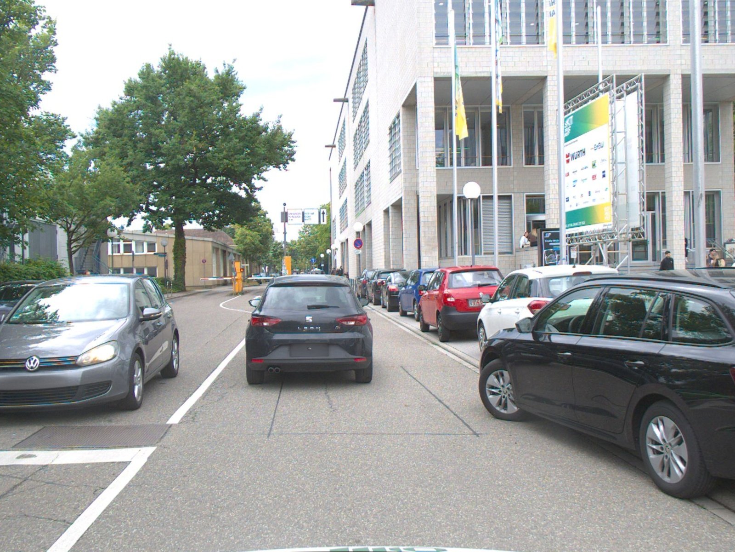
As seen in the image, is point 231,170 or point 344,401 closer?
point 344,401

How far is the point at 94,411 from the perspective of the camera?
7597 mm

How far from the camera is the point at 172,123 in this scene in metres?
56.4

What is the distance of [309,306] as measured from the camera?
9237mm

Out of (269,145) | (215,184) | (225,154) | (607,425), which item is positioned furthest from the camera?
(215,184)

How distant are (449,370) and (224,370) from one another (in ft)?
11.1

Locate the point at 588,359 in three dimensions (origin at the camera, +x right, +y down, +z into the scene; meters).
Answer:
(1.82, 0.66, 6.17)

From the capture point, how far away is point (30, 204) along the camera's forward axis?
2274 cm

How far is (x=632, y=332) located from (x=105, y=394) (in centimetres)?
515

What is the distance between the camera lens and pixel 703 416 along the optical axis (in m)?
4.85

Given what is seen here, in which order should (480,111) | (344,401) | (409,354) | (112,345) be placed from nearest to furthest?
(112,345)
(344,401)
(409,354)
(480,111)

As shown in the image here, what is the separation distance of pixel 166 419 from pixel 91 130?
183 ft

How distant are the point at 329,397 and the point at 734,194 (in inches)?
1390

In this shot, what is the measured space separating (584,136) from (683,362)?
47.8ft

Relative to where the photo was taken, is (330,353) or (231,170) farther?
(231,170)

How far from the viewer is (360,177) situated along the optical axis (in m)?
62.0

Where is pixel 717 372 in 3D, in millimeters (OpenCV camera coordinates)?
(2239, 589, 4805)

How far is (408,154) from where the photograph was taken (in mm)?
36754

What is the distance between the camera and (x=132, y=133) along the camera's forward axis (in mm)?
56341

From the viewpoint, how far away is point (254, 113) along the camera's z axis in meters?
56.4

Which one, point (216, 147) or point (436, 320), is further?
point (216, 147)

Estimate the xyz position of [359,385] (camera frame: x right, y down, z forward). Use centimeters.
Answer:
(-11, 137, 974)

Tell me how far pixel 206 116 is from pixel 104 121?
10.5 m
